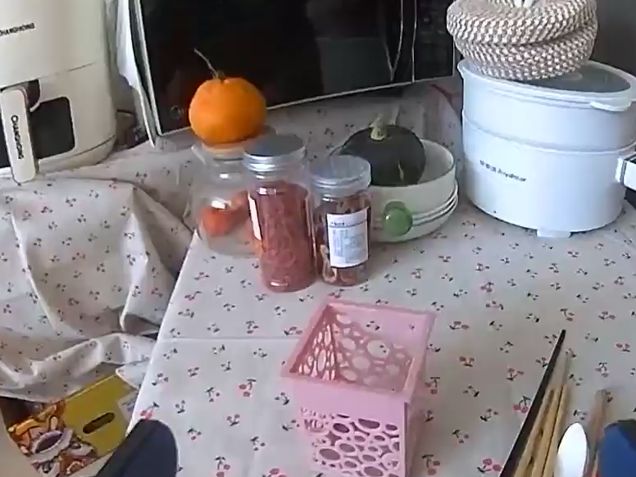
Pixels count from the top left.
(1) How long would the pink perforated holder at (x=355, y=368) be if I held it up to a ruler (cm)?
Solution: 11.4 cm
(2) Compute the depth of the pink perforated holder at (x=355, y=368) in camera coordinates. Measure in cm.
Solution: 35.9 cm
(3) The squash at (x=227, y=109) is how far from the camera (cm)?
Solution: 47.6 cm
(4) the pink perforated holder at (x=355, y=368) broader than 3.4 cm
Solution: yes
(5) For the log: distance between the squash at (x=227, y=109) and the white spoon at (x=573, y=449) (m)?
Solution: 0.442 m
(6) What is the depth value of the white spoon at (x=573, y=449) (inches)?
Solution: 12.8 in
